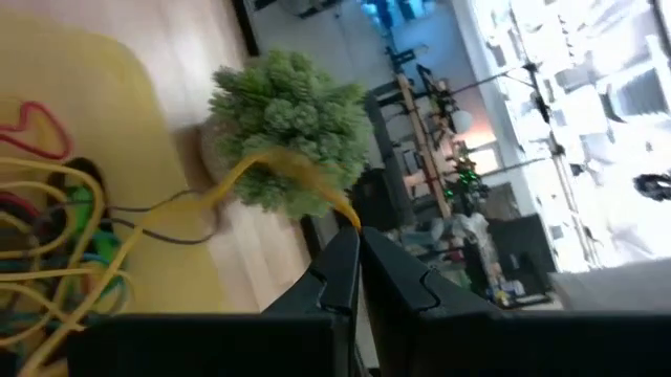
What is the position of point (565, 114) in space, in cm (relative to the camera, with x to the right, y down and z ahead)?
(242.0, -74.9, 353.9)

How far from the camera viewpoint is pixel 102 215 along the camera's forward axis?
0.16 meters

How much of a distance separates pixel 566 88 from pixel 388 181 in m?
2.36

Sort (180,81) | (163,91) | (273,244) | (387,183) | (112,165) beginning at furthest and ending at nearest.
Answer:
(387,183) > (273,244) > (180,81) > (163,91) > (112,165)

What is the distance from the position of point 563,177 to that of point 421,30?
2.18 metres

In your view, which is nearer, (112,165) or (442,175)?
(112,165)

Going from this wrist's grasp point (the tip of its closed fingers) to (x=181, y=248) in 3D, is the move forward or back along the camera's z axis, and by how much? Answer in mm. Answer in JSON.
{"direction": "forward", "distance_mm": 76}

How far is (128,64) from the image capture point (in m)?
0.18

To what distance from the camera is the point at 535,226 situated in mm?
2939

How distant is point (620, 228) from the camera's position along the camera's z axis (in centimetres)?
351.1

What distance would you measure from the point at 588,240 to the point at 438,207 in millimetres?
1944

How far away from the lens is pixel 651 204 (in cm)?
340.1

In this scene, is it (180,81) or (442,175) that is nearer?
(180,81)

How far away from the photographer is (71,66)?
0.17 meters

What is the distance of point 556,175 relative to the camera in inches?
142.13

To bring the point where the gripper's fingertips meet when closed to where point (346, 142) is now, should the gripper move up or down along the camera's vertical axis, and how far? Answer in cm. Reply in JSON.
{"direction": "up", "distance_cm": 5.2}

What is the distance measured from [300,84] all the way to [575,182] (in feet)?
13.82

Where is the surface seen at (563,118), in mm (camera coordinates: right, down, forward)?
(2411, -709, 3559)

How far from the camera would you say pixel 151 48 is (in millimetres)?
287

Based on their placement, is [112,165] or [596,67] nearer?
[112,165]

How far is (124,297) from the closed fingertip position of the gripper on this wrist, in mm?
120

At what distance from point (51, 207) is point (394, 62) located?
3901mm

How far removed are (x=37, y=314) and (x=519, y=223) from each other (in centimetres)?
336.3

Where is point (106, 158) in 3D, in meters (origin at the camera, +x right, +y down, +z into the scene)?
(-0.129, -0.016, 0.193)

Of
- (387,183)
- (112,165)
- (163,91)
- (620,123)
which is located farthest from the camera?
(620,123)

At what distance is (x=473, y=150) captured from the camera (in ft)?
12.04

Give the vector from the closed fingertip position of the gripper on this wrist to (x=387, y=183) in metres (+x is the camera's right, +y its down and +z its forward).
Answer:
(0.400, -0.038, 2.529)
